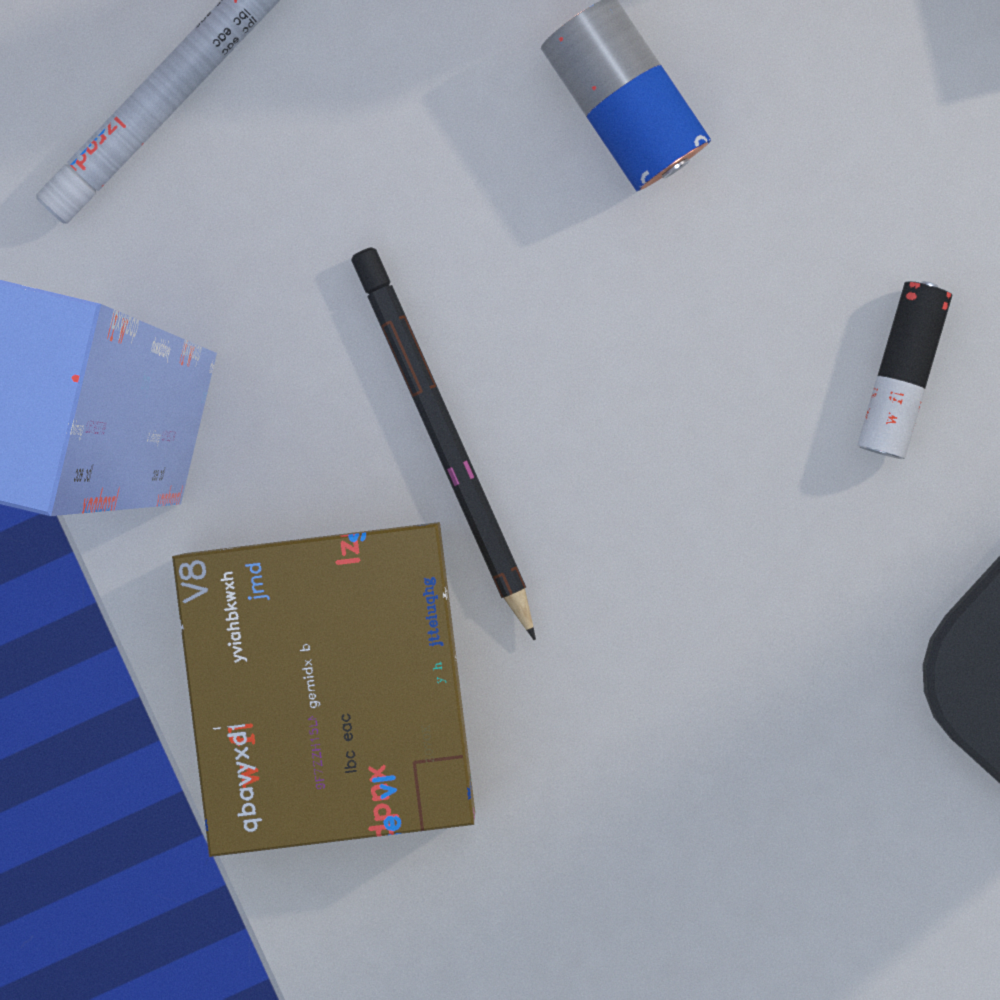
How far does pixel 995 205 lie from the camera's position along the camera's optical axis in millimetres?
674

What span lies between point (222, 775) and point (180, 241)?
156 millimetres

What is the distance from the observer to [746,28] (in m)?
0.673

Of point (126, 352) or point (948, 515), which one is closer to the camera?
point (126, 352)

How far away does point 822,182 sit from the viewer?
674 mm

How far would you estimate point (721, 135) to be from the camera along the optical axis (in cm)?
67.4

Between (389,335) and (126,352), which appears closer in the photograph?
(126,352)

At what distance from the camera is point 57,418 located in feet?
1.575

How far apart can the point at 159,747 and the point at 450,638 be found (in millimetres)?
697

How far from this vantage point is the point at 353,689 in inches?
25.54

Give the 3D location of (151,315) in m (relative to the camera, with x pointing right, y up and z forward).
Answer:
(-0.102, 0.054, 0.675)

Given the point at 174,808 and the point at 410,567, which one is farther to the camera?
the point at 174,808

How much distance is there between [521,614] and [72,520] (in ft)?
0.442

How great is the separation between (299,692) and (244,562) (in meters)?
0.040

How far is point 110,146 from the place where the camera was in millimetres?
662

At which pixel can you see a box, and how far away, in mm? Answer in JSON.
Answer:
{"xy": [324, 689], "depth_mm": 649}

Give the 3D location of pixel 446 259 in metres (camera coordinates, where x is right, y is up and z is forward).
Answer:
(-0.016, 0.071, 0.674)

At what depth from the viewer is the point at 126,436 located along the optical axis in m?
0.551
